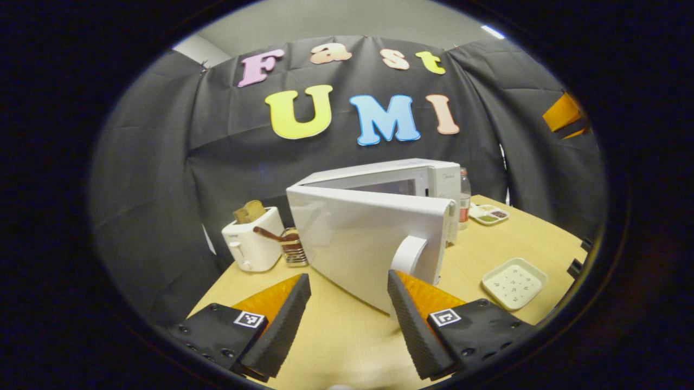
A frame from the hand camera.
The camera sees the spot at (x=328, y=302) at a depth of 32 centimeters.
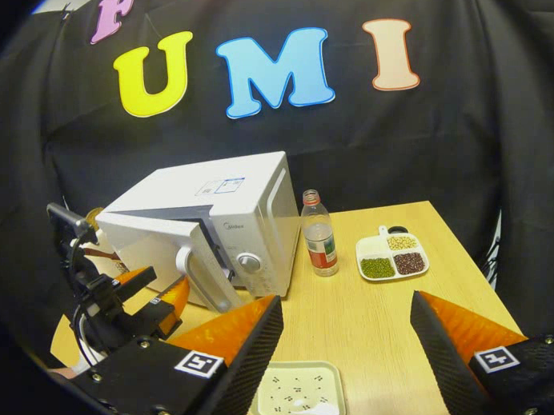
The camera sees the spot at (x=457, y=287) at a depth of 39 centimeters.
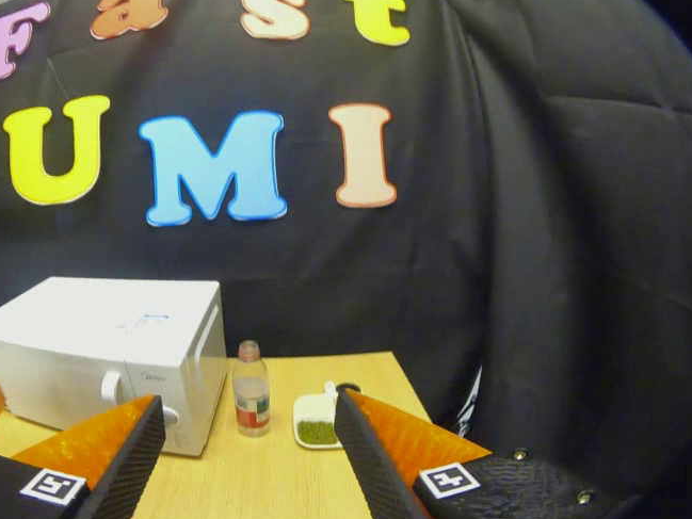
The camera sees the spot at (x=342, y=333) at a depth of 91 centimeters.
